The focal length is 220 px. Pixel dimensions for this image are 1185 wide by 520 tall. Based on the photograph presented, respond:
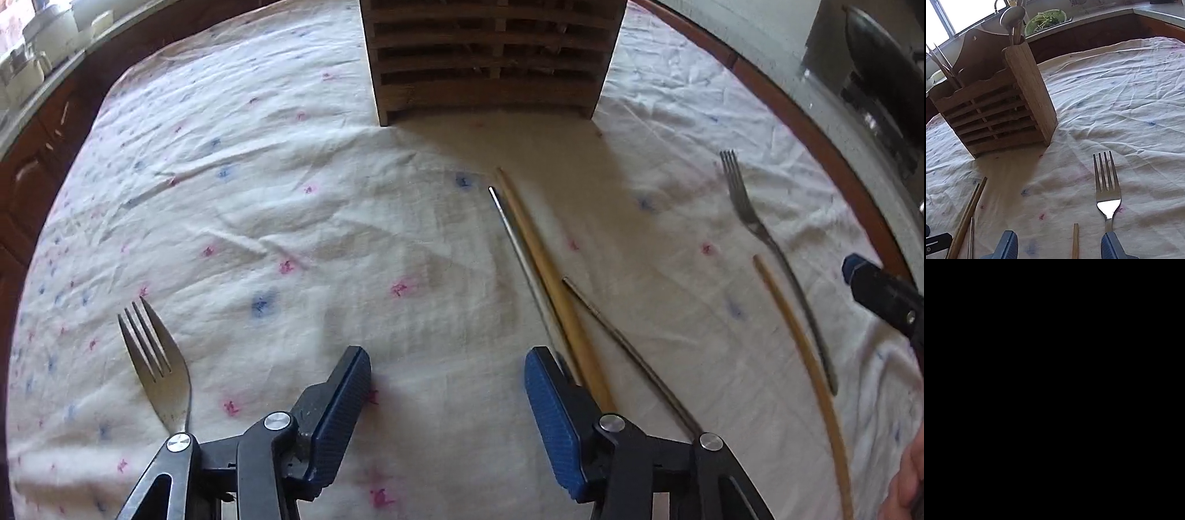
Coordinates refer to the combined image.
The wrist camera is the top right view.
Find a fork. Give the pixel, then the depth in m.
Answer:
(1107, 220), 0.169 m

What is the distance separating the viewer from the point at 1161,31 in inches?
29.74

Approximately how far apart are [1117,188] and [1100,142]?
0.078m

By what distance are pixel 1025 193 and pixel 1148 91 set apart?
0.767 feet

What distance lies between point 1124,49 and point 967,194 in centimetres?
46.2

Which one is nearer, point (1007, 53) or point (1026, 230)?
point (1026, 230)

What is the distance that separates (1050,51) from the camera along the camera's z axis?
123.8 centimetres

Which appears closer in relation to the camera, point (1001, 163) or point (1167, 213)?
point (1167, 213)

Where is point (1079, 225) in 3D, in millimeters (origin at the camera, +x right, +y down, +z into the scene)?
(21, 81, 176)

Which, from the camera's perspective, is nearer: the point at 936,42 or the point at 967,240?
the point at 967,240

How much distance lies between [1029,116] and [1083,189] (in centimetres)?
12.0

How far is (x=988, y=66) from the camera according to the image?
299 millimetres

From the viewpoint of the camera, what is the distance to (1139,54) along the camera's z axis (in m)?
0.463

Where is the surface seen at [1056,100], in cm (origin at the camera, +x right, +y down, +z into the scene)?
(0.2, -5.4, 40.7)

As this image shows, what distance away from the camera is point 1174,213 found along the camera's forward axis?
0.490ft

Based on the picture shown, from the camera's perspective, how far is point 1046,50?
1.235 meters

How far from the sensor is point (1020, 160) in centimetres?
29.2

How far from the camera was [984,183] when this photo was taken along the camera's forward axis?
279 mm
